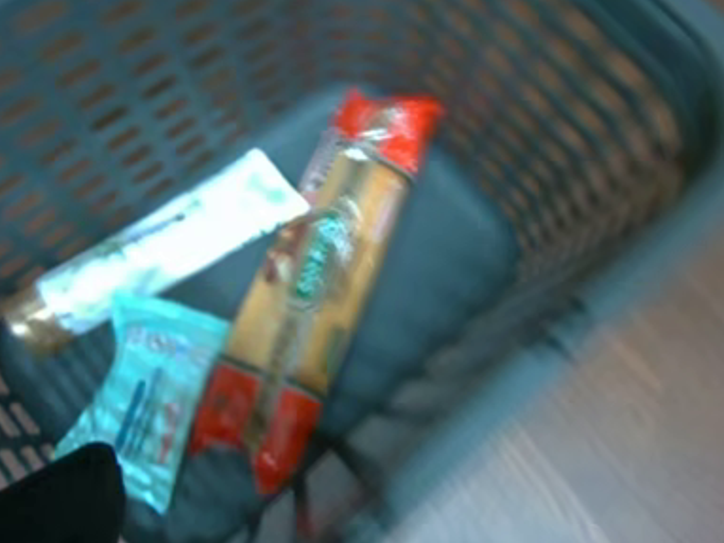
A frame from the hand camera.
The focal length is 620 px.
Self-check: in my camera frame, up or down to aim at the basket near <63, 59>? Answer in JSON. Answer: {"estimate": "up"}
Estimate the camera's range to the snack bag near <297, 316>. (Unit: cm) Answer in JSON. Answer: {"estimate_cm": 43.4}
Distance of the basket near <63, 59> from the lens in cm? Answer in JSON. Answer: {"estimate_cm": 31.7}
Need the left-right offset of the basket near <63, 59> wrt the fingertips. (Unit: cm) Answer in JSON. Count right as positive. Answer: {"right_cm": -18.6}
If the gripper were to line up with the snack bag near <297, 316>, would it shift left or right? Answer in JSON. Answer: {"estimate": "left"}
